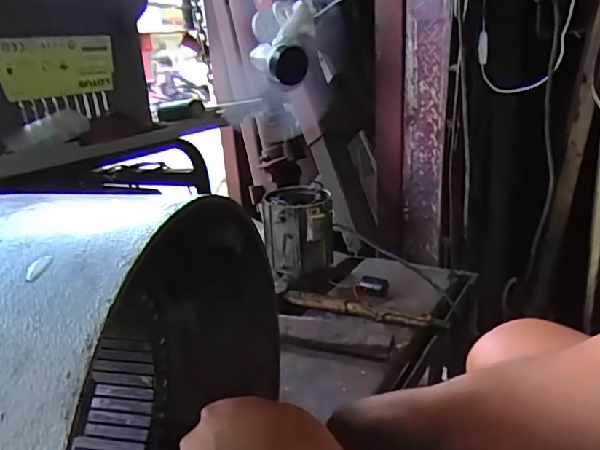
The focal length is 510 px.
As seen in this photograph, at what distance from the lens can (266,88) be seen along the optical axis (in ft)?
3.405

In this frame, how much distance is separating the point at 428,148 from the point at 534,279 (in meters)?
0.499

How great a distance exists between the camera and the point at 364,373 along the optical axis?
25.72 inches

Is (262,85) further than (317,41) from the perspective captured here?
No

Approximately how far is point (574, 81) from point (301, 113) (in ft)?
2.041

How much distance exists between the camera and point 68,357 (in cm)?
21.0

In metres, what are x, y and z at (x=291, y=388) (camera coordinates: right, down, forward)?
(-0.010, 0.202, 0.634)

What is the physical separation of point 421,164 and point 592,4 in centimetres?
54.4

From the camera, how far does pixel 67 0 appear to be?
92.7 cm

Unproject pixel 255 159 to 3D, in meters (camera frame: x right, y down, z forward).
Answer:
(-0.108, -0.161, 1.252)

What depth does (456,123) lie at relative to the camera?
3.140 feet

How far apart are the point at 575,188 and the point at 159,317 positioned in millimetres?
1099

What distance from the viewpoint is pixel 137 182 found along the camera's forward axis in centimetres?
118.1

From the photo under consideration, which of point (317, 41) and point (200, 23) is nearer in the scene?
point (317, 41)

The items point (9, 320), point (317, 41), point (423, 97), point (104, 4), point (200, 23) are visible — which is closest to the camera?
point (9, 320)

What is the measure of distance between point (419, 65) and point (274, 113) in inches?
13.32

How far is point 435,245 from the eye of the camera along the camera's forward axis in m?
1.036

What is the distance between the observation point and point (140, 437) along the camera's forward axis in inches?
16.73

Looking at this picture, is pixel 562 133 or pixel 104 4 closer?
pixel 104 4

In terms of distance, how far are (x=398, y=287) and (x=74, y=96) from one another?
65.5 cm

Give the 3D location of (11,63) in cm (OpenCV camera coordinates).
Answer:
(-45.0, -25.1, 79.8)

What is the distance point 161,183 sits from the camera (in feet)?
3.707

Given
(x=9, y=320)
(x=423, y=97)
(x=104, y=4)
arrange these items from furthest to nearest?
1. (x=423, y=97)
2. (x=104, y=4)
3. (x=9, y=320)
